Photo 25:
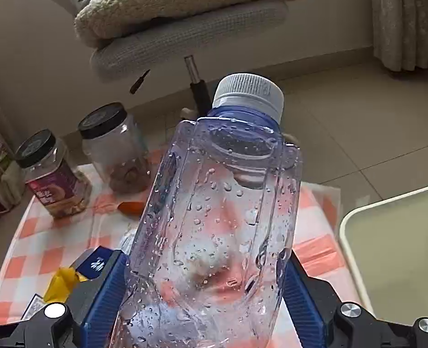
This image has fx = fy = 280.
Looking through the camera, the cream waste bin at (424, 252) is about forty-two centimetres away.
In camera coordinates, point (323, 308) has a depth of eight centimetres.
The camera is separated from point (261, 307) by ten centimetres.
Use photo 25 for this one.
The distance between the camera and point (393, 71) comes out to one hundred thirteen centimetres.
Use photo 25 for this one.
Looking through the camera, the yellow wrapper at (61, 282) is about thirty-two centimetres away.
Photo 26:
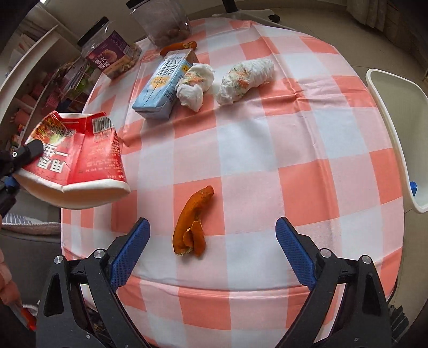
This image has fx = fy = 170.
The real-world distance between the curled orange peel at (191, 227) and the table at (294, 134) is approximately thirteen centimetres.
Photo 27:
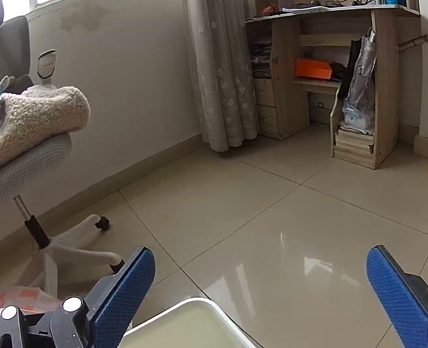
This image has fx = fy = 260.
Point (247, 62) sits one hundred thirty-one centimetres from the camera.
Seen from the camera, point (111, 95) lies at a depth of one hundred twenty-six centimetres.
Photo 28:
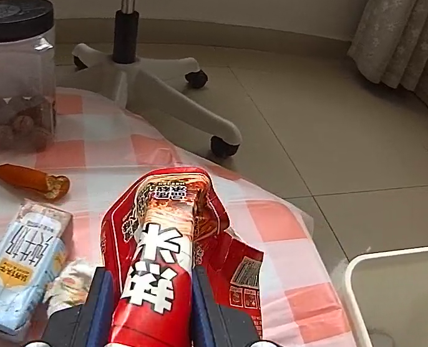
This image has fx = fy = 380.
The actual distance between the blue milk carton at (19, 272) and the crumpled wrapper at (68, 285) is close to four centimetres.
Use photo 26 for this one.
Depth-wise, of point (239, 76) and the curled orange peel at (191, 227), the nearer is the curled orange peel at (191, 227).
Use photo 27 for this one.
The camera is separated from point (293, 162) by one hundred twenty-four centimetres.
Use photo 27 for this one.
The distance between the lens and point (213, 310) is thirty-six centimetres.
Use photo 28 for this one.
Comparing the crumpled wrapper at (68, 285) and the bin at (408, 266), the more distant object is the bin.
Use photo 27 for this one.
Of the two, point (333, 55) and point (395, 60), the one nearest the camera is point (395, 60).
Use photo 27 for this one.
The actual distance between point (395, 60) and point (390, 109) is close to twenty-four centimetres.
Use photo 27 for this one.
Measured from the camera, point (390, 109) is ninety-six centimetres away.
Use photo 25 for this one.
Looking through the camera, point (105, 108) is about fifty centimetres away.
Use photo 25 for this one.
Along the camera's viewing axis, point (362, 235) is thirty-nine centimetres out.
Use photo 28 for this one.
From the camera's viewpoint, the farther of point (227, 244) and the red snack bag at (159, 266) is point (227, 244).
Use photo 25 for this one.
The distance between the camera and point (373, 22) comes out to one hundred eleven centimetres.
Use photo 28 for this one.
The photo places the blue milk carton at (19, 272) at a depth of twenty-six centimetres.
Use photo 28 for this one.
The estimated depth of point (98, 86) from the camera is seventy-nine centimetres.
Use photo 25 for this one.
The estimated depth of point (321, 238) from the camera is thirty-six centimetres.
